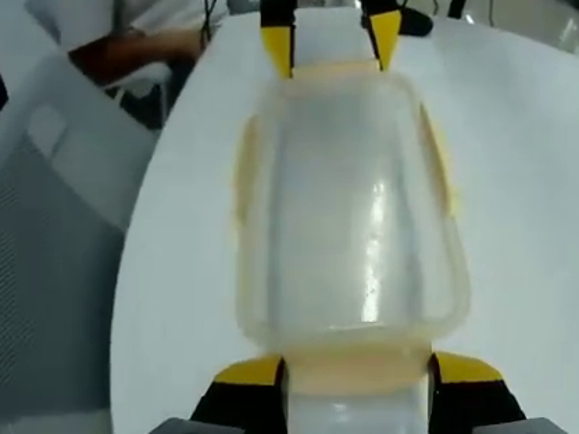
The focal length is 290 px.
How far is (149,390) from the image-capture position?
0.195 meters

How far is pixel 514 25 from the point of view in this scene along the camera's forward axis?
151.6 cm

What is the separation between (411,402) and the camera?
0.163 meters

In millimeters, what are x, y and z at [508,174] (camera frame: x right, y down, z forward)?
(206, -43, 221)

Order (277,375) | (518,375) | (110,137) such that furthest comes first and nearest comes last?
(110,137), (518,375), (277,375)

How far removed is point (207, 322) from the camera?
212 millimetres

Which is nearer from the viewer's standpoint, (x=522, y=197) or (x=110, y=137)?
(x=522, y=197)

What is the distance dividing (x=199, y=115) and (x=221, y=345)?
23.4 centimetres

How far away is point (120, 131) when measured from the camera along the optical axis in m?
0.273

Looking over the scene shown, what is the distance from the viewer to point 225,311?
21.3 cm

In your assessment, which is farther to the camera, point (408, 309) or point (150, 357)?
point (150, 357)

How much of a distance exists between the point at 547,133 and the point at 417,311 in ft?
0.892

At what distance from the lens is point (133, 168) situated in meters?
0.285

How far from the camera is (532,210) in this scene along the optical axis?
0.202 m

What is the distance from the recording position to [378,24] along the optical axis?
15.8 cm

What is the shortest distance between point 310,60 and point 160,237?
25.8 cm

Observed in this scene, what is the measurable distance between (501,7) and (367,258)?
3.072m

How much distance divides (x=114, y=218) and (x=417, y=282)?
11.11 inches

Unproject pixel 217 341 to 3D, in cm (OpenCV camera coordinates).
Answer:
(-5.8, 9.3, 20.5)

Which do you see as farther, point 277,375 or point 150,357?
point 150,357

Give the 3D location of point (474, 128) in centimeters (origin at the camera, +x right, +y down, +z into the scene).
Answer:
(18.5, -9.4, 24.8)

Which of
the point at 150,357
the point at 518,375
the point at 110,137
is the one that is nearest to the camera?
the point at 518,375

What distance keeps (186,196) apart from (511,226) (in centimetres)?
29.3
